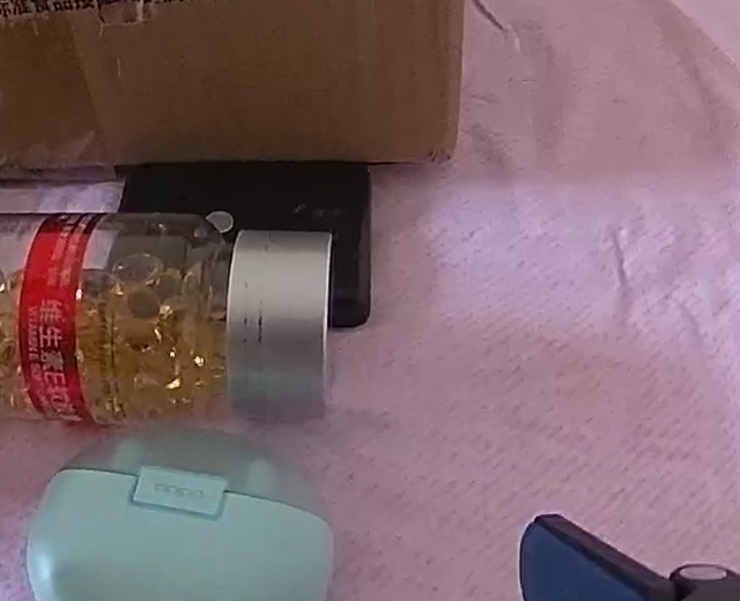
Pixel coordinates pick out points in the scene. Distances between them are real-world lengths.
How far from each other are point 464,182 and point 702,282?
0.073 m

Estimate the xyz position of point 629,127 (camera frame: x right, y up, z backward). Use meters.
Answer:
(0.083, 0.054, -0.262)

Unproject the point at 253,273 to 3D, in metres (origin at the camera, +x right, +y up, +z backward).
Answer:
(-0.022, 0.005, -0.166)

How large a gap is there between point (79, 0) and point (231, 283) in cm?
8.7

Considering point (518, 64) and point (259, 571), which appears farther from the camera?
point (518, 64)

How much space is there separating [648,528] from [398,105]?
0.120m

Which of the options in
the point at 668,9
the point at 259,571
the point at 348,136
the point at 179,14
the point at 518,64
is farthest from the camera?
the point at 668,9

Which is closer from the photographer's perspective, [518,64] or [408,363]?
[408,363]

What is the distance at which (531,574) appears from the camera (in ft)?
0.442

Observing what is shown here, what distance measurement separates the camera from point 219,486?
0.513ft

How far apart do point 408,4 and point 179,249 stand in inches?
3.20

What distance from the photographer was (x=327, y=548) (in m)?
0.155

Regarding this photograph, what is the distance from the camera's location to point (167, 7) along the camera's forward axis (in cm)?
19.5

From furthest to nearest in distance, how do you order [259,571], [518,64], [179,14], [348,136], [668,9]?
[668,9] → [518,64] → [348,136] → [179,14] → [259,571]

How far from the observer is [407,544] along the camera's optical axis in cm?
17.3

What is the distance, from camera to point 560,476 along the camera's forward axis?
7.24 inches

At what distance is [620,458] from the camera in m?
0.186

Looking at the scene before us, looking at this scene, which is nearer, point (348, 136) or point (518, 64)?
point (348, 136)

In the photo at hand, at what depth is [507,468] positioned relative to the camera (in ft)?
0.607

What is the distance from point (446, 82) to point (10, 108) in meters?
0.117

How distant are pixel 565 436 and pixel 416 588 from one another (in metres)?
0.050

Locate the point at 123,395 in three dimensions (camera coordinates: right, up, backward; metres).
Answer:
(-0.049, -0.019, -0.167)

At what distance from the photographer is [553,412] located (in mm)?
195
